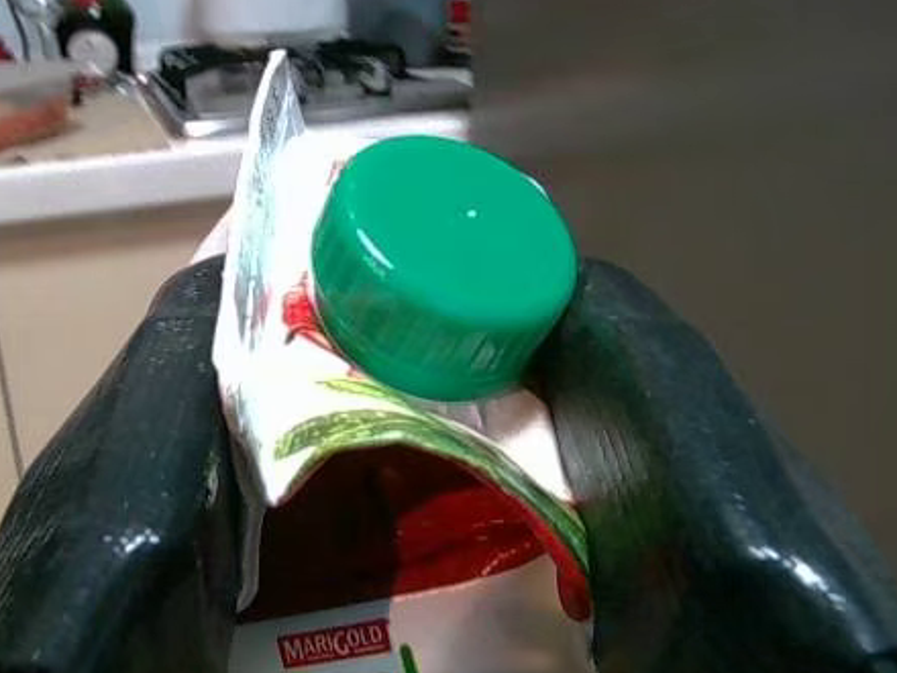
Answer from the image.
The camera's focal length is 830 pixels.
With a barrier placed midway between the green cap at (443, 260) and the dark green bottle at (94, 25), which side of it in the image, left or right, would the arm reach to grab the dark green bottle at (94, 25)? left
To shift a digital zoom from framing the green cap at (443, 260) to framing the dark green bottle at (94, 25), which horizontal direction must the view pan in the image, left or right? left
